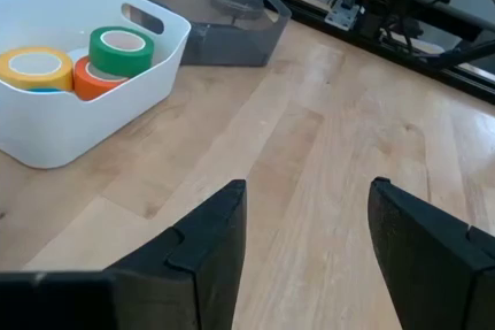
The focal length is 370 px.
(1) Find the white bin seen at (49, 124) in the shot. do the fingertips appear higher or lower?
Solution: Lower
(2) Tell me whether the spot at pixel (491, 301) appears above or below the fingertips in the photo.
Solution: Below
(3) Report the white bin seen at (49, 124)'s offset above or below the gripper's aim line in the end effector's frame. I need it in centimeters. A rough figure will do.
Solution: 3 cm down
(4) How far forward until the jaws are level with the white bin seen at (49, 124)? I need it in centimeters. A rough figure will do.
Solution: 15 cm
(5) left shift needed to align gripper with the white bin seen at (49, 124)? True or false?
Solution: True
